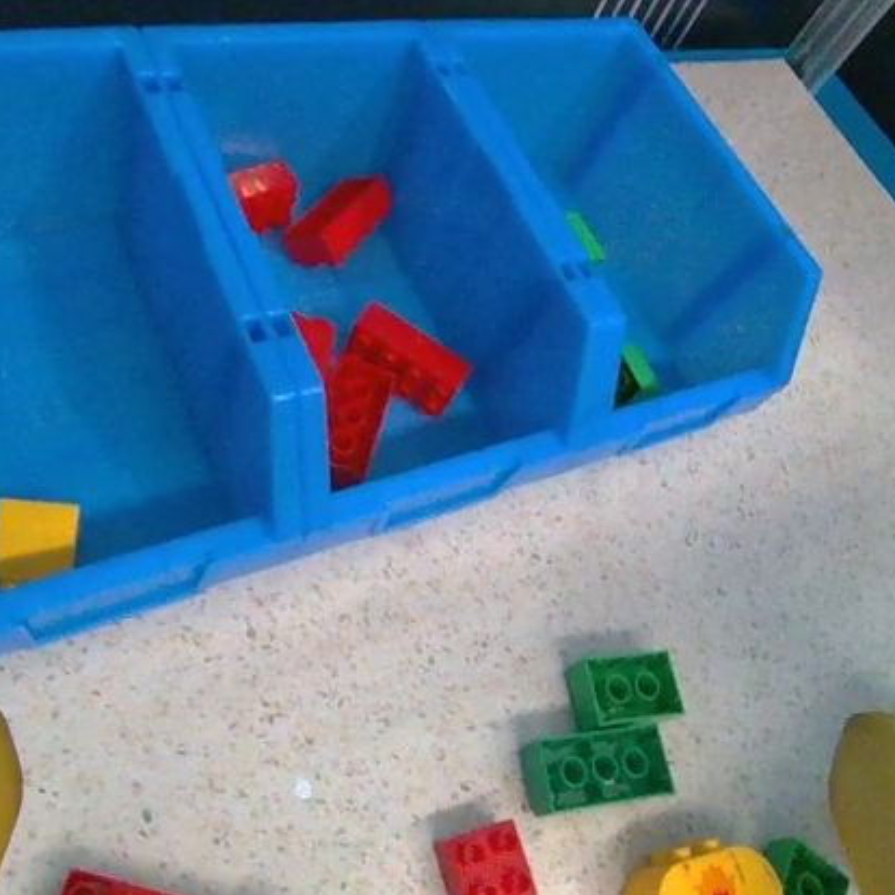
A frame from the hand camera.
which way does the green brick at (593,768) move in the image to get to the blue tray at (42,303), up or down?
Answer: Up
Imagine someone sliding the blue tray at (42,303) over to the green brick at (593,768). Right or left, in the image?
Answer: Right
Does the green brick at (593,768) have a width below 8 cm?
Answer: Yes
